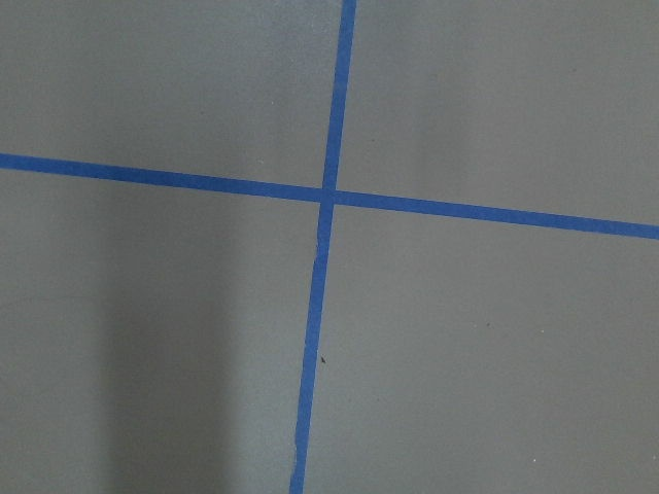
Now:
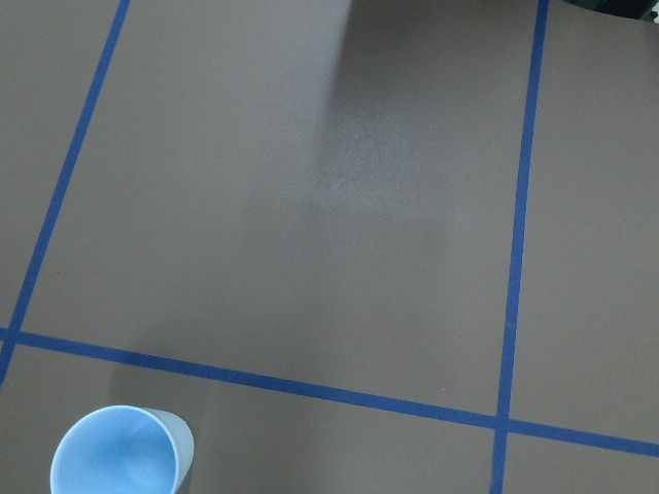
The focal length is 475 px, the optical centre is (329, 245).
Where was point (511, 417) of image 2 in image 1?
[337, 189]
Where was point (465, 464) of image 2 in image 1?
[288, 241]
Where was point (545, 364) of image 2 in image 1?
[379, 129]
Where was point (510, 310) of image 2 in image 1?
[340, 67]
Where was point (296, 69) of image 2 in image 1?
out of view
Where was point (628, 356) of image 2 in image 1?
[476, 115]
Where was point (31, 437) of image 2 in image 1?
out of view
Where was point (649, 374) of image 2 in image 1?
[497, 134]
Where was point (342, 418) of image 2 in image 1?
[147, 200]
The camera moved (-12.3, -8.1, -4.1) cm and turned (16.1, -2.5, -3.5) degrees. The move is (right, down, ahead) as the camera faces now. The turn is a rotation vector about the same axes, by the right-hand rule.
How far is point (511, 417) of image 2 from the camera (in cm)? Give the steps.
In image 1: (337, 189)
Lens distortion: small
Without the rotation = (337, 189) rotated by (-16.1, 2.5, 3.5) degrees = (357, 325)
Parallax in x = 357 - 511 = -154 px
Pixels from centre = 357 - 329 = 28 px
Depth = (focal length × move right - pixels from centre × move ahead) / parallax = (475 × (-12.3) - 28 × (-4.1)) / (-154) = (-5842.5 - (-114.8)) / (-154) = -5727.7 / (-154) = 37.2 cm
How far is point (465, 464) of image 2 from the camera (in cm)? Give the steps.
In image 1: (288, 241)
Lens distortion: small
Without the rotation = (288, 241) rotated by (-16.1, 2.5, 3.5) degrees = (304, 376)
Parallax in x = 304 - 465 = -161 px
Pixels from centre = 304 - 329 = -25 px
Depth = (focal length × move right - pixels from centre × move ahead) / parallax = (475 × (-12.3) - (-25) × (-4.1)) / (-161) = (-5842.5 - 102.5) / (-161) = -5945 / (-161) = 36.9 cm
